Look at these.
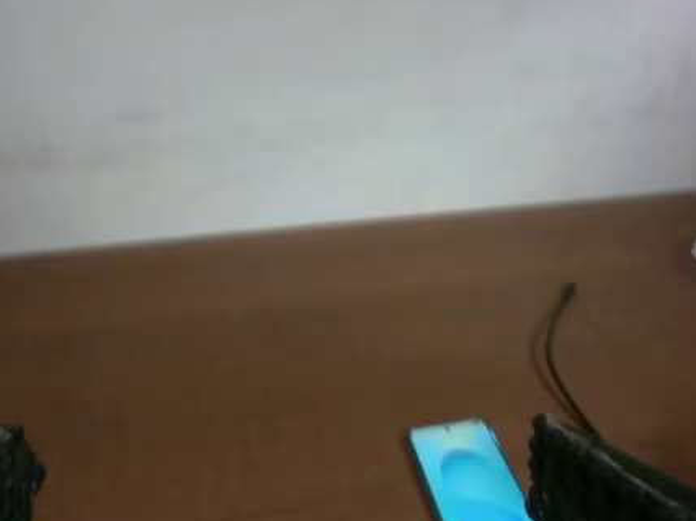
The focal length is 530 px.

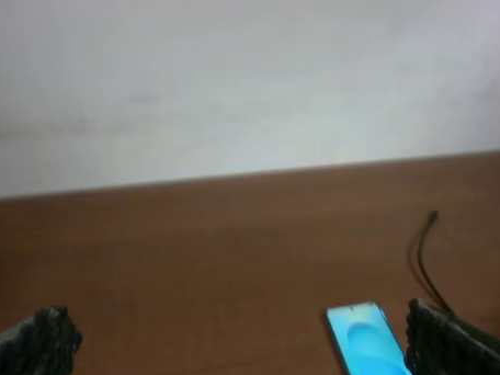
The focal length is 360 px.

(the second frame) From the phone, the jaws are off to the left as seen in the photo.
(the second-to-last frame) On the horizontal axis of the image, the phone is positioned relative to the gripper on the right.
